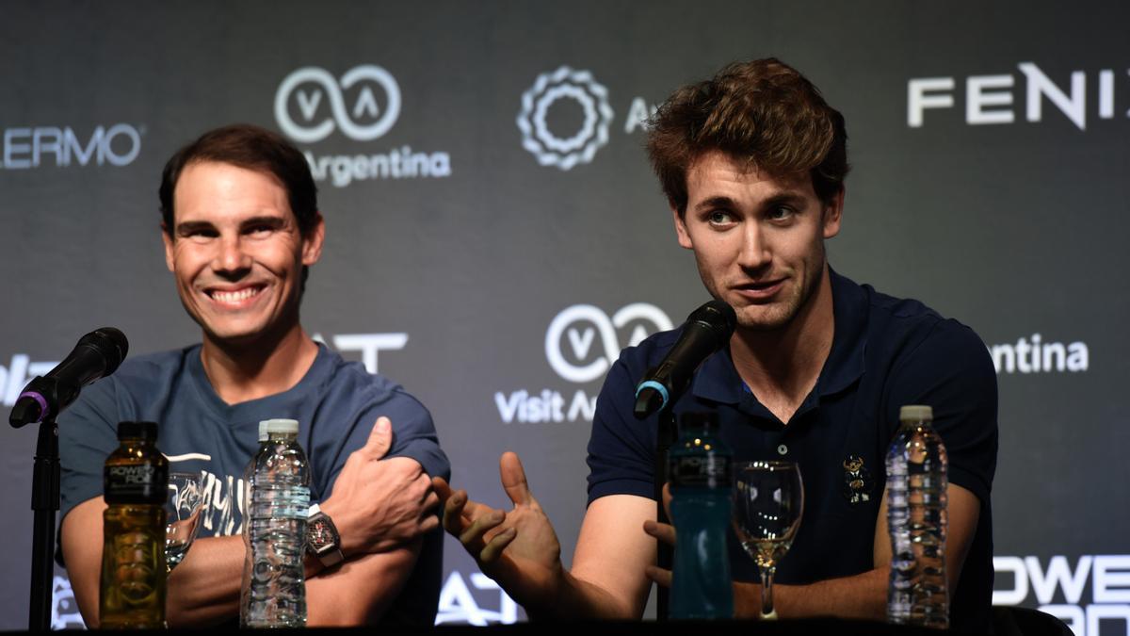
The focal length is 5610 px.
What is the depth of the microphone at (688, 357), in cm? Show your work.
Edge pixels: (727, 303), (642, 419)
True span across the line of sight: about 14.9 cm
Span in the image = sqrt((727 - 642)^2 + (419 - 303)^2) = 144 px
Depth = focal length * true span / span in the image = 5610 * 14.9 / 144 = 580.5 cm
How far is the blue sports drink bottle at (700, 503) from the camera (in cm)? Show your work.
Edge pixels: (698, 412), (701, 620)
True span across the line of sight: about 21.3 cm
Span in the image = sqrt((701 - 698)^2 + (620 - 412)^2) = 208 px
Depth = focal length * true span / span in the image = 5610 * 21.3 / 208 = 574.5 cm
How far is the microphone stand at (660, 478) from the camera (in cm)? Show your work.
Edge pixels: (667, 407), (660, 621)
True span across the line of sight: about 22.1 cm
Span in the image = sqrt((667 - 660)^2 + (621 - 407)^2) = 214 px
Depth = focal length * true span / span in the image = 5610 * 22.1 / 214 = 579.4 cm
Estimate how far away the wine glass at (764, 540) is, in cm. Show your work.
Edge pixels: (768, 460), (768, 620)
True span across the line of sight: about 16.8 cm
Span in the image = 620 - 460 = 160 px
Depth = focal length * true span / span in the image = 5610 * 16.8 / 160 = 589.0 cm
